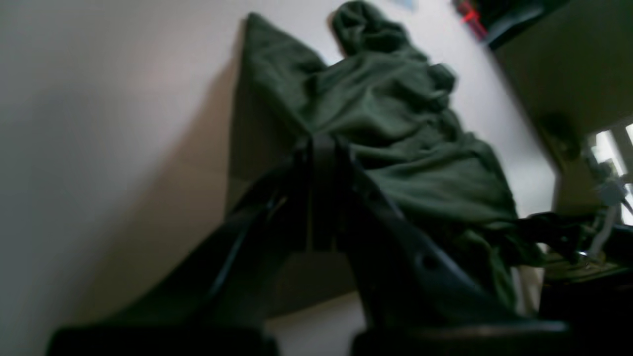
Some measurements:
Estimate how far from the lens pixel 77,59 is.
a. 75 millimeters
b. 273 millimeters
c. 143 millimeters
c
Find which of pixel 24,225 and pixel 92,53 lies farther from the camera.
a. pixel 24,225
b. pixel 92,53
b
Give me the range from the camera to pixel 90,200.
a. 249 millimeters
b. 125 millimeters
b
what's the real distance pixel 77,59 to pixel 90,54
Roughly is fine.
8 millimeters
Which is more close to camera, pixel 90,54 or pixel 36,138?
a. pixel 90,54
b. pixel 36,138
b
